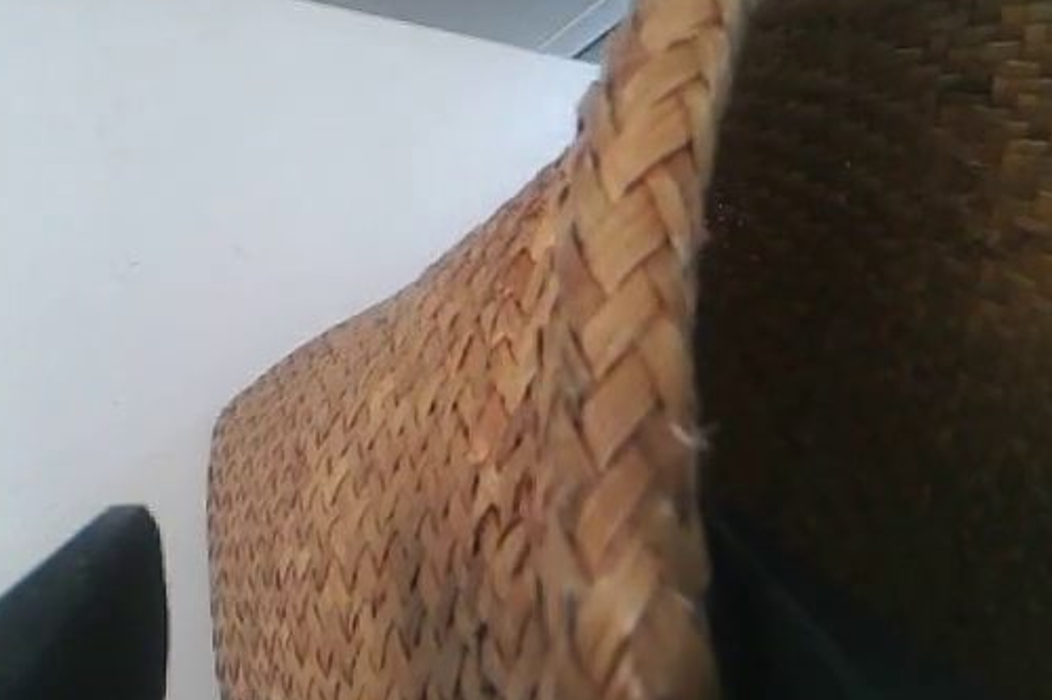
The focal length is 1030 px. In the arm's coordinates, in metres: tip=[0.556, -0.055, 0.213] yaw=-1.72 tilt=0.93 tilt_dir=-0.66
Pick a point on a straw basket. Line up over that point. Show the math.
Straw basket: at (836, 112)
Spot straight below the gripper: (423, 577)
Gap right in the image ≈ 0.131 m
Gap up in the image ≈ 0.124 m
Image right, in the arm's axes = (cos(yaw), sin(yaw)) = (cos(-1.72), sin(-1.72)) = (-0.149, -0.989)
Image up, in the arm's axes = (-sin(yaw), cos(yaw)) = (0.989, -0.149)
Move = gap right * image right + gap up * image up = 0.131 * (-0.149, -0.989) + 0.124 * (0.989, -0.149) = (0.103, -0.148) m
Target = tip + move = (0.556, -0.055) + (0.103, -0.148) = (0.659, -0.203) m
Distance to move = sqrt(0.103^2 + (-0.148)^2) = 0.180 m
Lined up before the move (within 0.02 m)? 0.180 >= 0.02, so no
